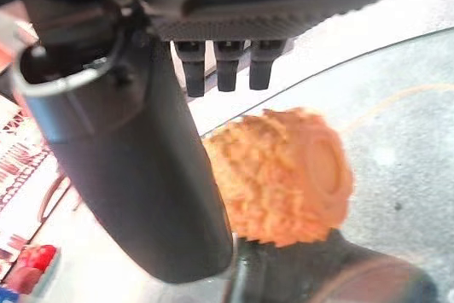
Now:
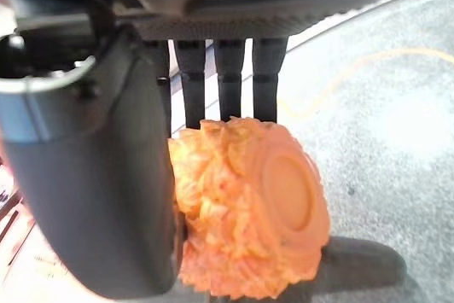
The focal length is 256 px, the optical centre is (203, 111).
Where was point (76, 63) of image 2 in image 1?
moved
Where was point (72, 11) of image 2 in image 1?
on the gripper
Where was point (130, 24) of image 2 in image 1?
on the gripper
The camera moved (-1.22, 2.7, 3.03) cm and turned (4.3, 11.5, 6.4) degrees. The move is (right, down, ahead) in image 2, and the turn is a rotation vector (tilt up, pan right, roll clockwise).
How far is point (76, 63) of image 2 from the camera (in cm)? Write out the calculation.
In image 1: it moved, so can't triangulate
Estimated depth ≈ 4.9 cm
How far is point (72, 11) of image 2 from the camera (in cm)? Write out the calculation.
In image 1: it moves with the camera, so can't triangulate
Estimated depth ≈ 4.7 cm
